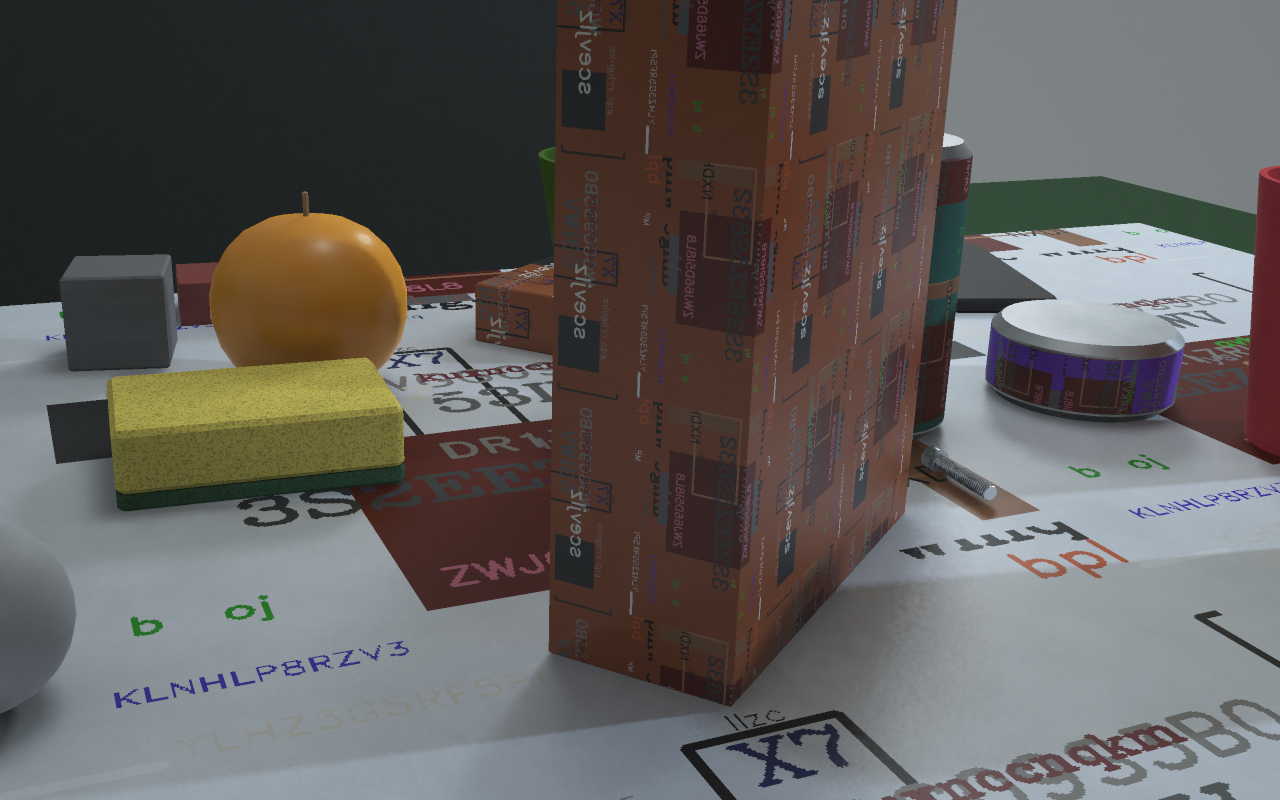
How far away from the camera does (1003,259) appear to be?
0.91 metres

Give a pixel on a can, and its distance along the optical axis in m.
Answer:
[1084,360], 0.602 m

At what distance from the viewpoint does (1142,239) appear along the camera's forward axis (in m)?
0.98

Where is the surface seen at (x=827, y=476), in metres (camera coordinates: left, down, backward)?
(-0.056, 0.023, -0.419)

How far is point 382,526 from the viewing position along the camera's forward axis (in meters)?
0.48

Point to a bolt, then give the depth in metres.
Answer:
(956, 472), 0.535 metres

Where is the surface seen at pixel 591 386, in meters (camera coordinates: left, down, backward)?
(0.013, -0.004, -0.372)

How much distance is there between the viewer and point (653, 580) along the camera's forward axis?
1.248ft

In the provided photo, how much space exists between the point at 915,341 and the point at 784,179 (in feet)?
0.50

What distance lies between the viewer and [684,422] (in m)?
0.36

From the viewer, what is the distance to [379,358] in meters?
0.60

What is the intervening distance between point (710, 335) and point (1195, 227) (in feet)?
18.38

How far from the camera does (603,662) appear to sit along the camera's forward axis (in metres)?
0.40

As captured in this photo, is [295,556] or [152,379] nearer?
[295,556]

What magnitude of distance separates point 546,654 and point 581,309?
0.345ft

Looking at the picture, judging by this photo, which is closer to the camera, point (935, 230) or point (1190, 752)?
point (1190, 752)

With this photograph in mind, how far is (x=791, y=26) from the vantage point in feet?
1.08

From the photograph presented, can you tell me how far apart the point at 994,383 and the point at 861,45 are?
0.29 meters

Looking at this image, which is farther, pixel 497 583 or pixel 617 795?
pixel 497 583
